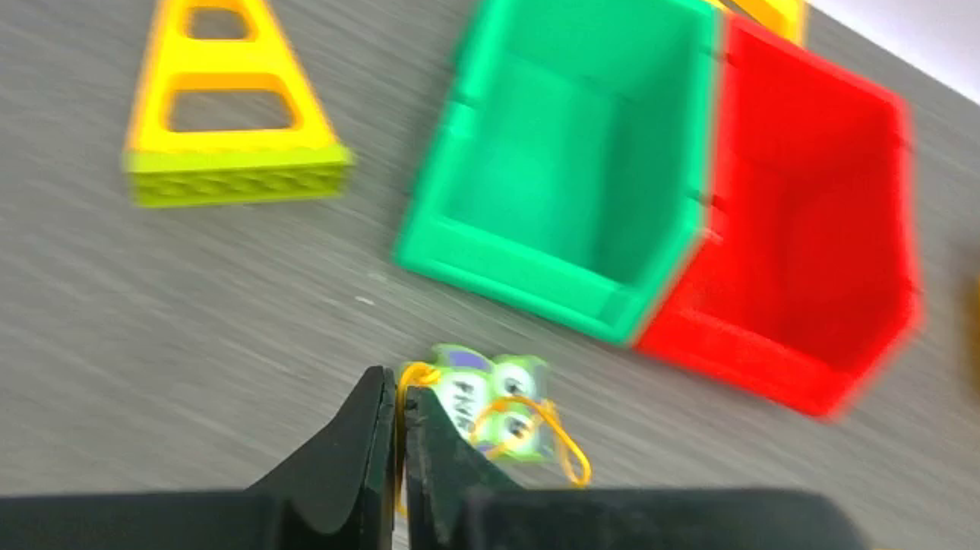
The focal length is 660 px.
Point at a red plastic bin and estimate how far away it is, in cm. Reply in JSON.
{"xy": [786, 313], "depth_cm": 37.9}
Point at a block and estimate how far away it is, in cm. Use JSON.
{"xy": [268, 164], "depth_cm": 29.6}
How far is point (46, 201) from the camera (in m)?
0.29
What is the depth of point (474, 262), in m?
0.30
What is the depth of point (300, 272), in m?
0.31
